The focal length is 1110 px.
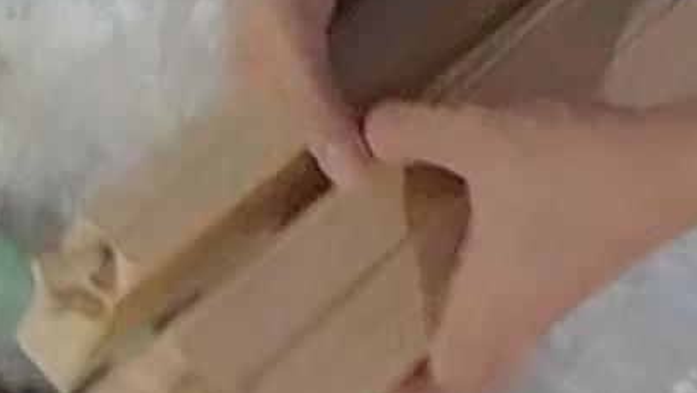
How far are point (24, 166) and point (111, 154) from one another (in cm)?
10.7

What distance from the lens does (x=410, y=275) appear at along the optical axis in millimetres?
381

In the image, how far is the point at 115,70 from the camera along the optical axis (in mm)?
1432

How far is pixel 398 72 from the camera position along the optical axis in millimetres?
438

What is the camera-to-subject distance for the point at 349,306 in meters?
0.38

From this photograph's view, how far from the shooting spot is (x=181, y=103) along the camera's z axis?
141.1cm

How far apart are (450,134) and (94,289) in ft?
0.43

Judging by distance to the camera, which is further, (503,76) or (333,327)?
(503,76)

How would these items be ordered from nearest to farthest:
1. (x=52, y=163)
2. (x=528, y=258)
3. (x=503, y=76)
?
1. (x=528, y=258)
2. (x=503, y=76)
3. (x=52, y=163)

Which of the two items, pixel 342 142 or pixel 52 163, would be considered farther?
pixel 52 163

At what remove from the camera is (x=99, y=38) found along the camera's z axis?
1.44 meters

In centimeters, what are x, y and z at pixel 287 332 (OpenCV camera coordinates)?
(-2.0, 4.5, 37.0)

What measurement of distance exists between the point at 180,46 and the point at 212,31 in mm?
46

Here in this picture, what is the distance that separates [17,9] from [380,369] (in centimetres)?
121.2

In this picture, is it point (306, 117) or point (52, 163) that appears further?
point (52, 163)

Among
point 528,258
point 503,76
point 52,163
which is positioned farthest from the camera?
point 52,163

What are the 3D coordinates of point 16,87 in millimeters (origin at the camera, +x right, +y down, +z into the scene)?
(-423, -138, 1433)

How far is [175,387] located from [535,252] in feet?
0.41

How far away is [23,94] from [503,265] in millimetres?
1172

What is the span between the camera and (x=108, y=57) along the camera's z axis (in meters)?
1.43

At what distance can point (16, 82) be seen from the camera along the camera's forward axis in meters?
1.43

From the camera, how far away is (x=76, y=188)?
4.585 ft

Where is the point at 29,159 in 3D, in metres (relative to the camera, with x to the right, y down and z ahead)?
(-0.397, -0.046, 1.404)
